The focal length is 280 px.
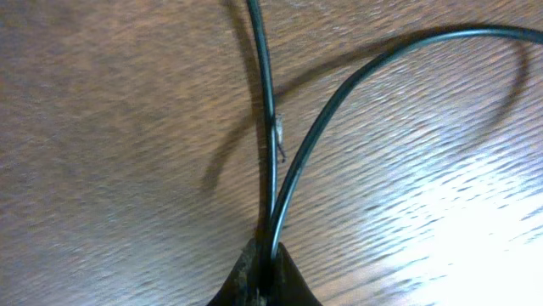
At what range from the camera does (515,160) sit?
99 millimetres

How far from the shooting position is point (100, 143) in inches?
3.51

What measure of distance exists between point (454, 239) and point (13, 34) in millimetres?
163

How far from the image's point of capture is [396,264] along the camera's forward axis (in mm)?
103

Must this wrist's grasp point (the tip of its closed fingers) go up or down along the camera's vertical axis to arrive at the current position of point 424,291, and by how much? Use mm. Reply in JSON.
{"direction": "down", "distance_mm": 19}

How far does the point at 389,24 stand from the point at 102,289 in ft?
0.441

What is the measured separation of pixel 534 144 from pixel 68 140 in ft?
0.528

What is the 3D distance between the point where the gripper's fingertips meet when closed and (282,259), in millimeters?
20

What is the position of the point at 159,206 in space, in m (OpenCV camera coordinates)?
(-0.037, 0.018, 0.094)

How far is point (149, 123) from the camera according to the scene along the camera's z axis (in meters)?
0.089

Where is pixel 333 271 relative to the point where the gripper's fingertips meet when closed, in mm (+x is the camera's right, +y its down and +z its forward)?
(24, 9, 7)

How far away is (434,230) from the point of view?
0.333ft

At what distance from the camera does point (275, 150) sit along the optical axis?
0.092 m

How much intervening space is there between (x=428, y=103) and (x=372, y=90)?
0.067 feet

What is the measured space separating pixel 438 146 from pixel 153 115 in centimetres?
9.8

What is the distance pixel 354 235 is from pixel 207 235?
53 millimetres

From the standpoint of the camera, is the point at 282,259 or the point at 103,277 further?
the point at 103,277

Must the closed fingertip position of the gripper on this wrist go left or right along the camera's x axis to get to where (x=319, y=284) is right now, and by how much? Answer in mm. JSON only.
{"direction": "right", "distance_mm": 19}

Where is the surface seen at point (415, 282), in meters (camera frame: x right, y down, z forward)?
(0.056, 0.050, 0.105)

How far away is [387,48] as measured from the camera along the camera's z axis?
0.090 metres

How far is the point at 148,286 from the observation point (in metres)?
0.098

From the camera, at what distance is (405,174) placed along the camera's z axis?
9.7 cm

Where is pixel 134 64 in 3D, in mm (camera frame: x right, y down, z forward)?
(-42, -28, 86)
